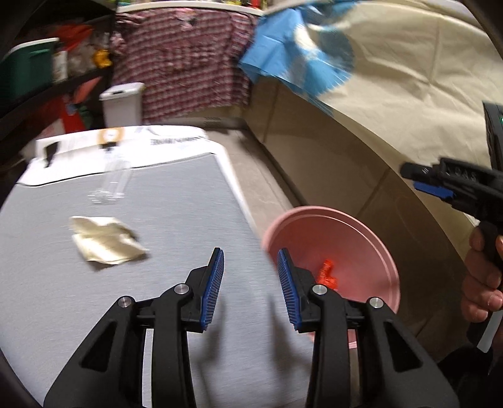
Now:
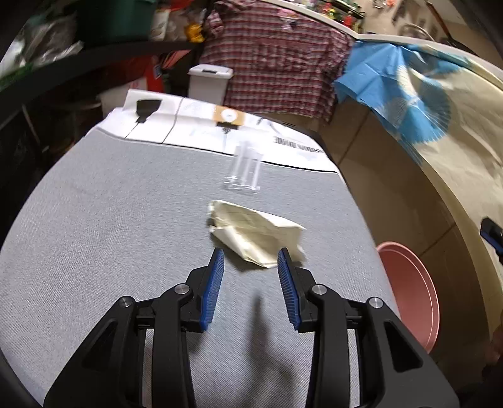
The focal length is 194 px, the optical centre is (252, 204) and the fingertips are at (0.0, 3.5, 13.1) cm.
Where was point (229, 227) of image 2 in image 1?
[77, 236]
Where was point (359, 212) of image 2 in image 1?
[235, 187]
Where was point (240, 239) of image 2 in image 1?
[87, 241]
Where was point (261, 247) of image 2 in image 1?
[111, 246]
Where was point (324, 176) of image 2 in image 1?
[196, 161]
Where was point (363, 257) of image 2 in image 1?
[222, 236]
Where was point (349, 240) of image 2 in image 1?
[206, 220]
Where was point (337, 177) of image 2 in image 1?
[211, 158]
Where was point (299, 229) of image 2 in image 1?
[118, 225]
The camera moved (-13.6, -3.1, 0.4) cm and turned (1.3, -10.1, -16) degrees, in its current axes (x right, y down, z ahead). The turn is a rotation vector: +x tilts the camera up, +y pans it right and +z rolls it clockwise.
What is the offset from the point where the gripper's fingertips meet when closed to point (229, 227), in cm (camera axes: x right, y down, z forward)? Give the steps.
In image 1: (77, 236)
Lens distortion: too large to triangulate
Estimated depth ≈ 16.4 cm
Right of the camera = (x - centre x) × depth / focal length = (229 - 252) × 16.4 / 194 = -1.9 cm
Down from the camera = (y - centre y) × depth / focal length = (227 - 204) × 16.4 / 194 = 1.9 cm
From the fingertips = (right, down, depth) - fingertips = (-1.9, 1.9, 16.4) - (0.0, 3.5, 13.1) = (-1.9, -1.6, 3.3) cm
Would the fingertips close on that exact spot? no
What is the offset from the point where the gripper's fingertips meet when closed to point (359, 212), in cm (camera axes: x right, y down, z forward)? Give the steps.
In image 1: (235, 187)
Lens distortion: too large to triangulate
Estimated depth ≈ 25.7 cm
Right of the camera ≈ 16.0 cm
Down from the camera ≈ 1.2 cm
From the fingertips = (right, down, depth) - fingertips = (16.0, 1.2, 25.7) - (0.0, 3.5, 13.1) = (16.0, -2.3, 12.6) cm
Would the fingertips close on that exact spot? no
